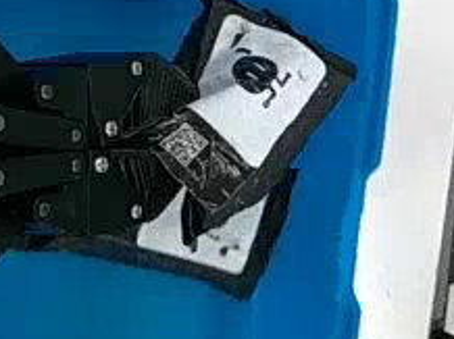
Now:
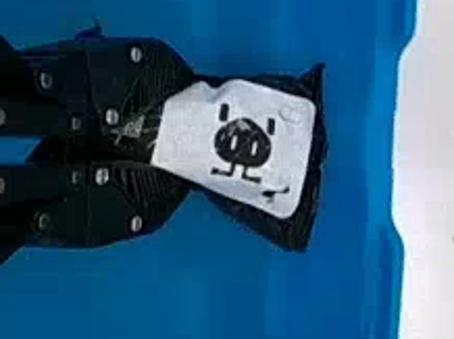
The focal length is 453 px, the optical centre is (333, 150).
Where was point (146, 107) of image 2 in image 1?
moved
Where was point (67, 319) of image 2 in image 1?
out of view
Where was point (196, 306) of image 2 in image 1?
out of view
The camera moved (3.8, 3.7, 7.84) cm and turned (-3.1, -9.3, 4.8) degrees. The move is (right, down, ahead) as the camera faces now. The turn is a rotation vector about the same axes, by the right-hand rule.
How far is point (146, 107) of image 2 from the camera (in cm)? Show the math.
In image 1: it moved, so can't triangulate
Depth ≈ 16.3 cm
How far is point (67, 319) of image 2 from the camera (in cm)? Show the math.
In image 1: out of view, so can't triangulate
Depth ≈ 19.9 cm
